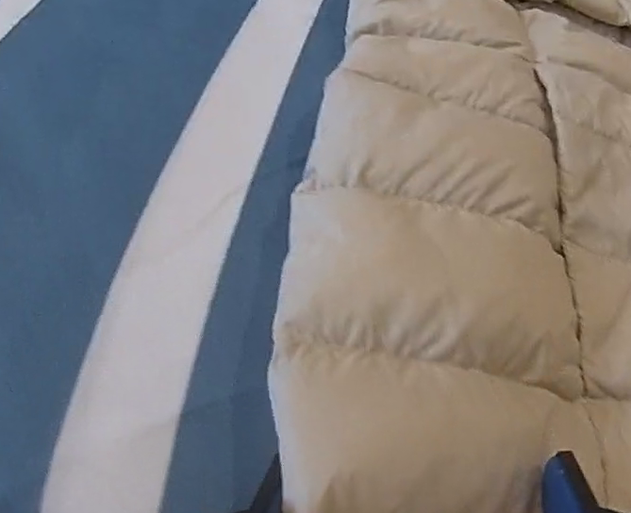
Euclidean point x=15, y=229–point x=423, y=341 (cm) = 12
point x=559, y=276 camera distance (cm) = 15
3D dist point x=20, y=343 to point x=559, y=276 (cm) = 15
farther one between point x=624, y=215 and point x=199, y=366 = point x=624, y=215
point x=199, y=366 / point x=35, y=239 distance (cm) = 7
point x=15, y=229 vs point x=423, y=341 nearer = point x=423, y=341
